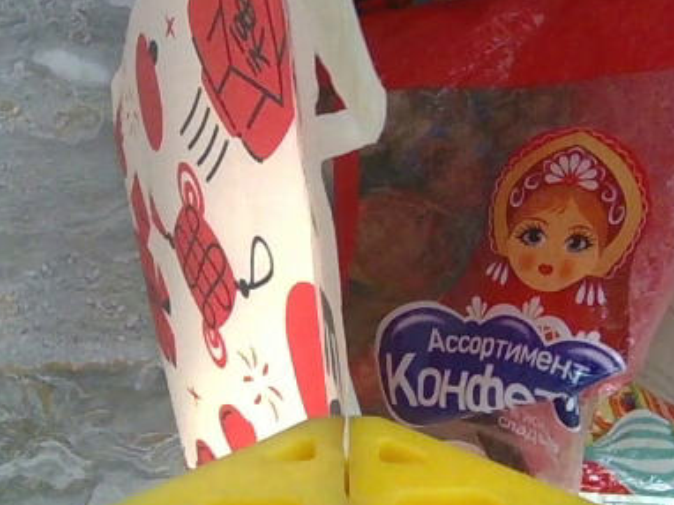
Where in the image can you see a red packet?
[563,147]

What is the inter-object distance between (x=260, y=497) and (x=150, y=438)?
273 mm

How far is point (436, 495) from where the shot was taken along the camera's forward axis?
0.07m

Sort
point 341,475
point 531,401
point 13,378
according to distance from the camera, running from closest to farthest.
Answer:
point 341,475 → point 531,401 → point 13,378

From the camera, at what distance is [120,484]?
0.32 meters

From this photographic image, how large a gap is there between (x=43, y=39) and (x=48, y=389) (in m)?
0.16

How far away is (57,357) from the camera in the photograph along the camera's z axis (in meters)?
0.31

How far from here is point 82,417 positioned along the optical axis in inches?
12.42

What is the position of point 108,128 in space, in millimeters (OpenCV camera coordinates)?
(-105, -57, 314)

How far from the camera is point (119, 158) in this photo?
0.31m

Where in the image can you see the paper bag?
(203, 122)

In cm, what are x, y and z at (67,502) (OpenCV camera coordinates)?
(-11.9, 11.0, 31.5)

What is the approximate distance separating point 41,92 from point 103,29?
0.04m

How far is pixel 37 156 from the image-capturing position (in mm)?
304

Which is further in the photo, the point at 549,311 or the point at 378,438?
the point at 549,311

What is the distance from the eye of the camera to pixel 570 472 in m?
0.17

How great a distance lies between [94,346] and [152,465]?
0.202 ft

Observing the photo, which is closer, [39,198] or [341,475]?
[341,475]

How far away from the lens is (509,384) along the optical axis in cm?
16.2
